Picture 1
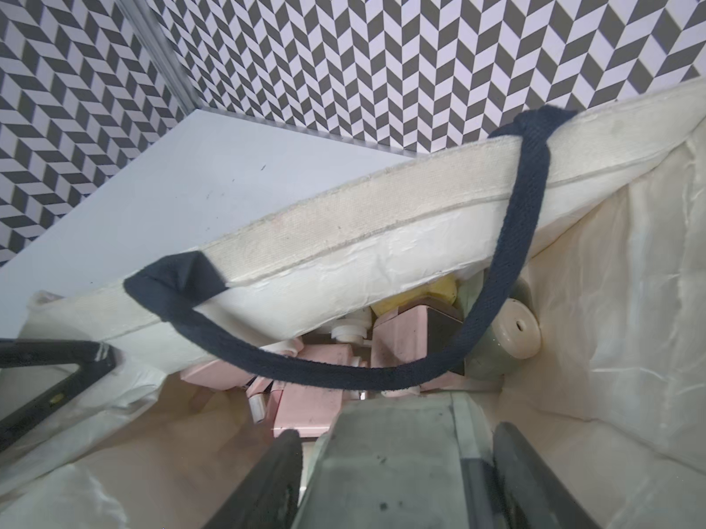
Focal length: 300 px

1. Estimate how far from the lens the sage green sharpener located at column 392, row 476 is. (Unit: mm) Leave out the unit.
80
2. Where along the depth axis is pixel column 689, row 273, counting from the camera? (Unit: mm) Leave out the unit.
127
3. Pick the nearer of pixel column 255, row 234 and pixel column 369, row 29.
pixel column 255, row 234
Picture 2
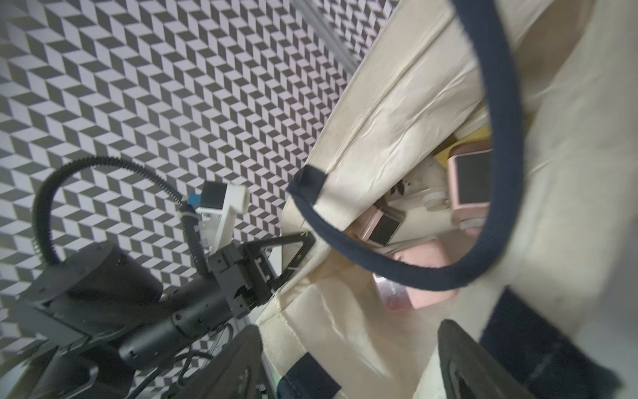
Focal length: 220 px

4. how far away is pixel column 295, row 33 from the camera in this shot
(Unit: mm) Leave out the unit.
600
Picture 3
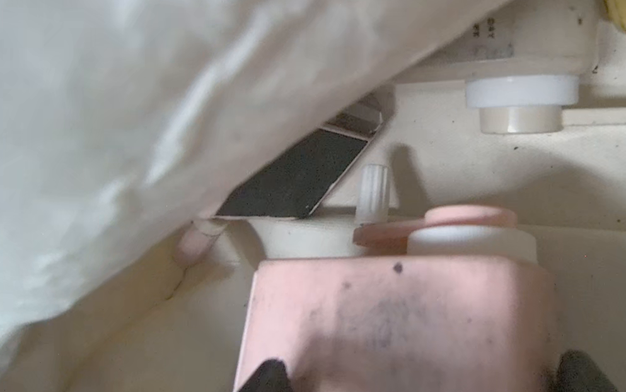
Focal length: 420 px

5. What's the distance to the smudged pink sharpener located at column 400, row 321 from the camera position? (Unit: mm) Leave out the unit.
90
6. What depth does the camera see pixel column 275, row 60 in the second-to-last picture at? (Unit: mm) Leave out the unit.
589
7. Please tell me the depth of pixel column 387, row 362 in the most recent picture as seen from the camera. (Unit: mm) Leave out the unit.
91
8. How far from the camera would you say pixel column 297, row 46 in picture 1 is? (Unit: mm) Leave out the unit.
472
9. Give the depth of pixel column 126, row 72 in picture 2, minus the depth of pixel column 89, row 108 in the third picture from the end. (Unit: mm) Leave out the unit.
-91
